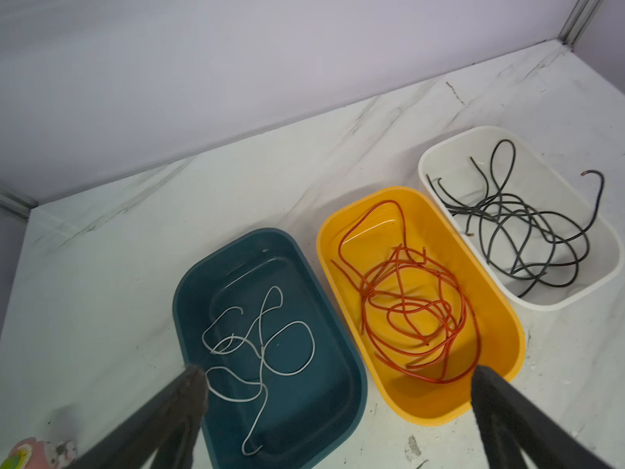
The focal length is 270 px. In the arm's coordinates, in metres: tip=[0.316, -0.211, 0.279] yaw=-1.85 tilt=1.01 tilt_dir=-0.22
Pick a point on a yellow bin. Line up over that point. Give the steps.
Yellow bin: pixel (427, 403)
Spot straight below the gripper: (356, 396)
Error right in the image ≈ 0.075 m
Error up in the image ≈ -0.007 m
Image right, in the arm's axes = (cos(yaw), sin(yaw)) = (cos(-1.85), sin(-1.85)) = (-0.276, -0.961)
Image up, in the arm's axes = (-sin(yaw), cos(yaw)) = (0.961, -0.276)
Move = error right * image right + error up * image up = 0.075 * (-0.276, -0.961) + (-0.007) * (0.961, -0.276) = (-0.027, -0.070) m
Goal = tip + move = (0.316, -0.211) + (-0.027, -0.070) = (0.289, -0.281) m
Length of the move = sqrt((-0.027)^2 + (-0.070)^2) = 0.075 m
Already lined up (within 0.02 m)? 0.075 >= 0.02, so no
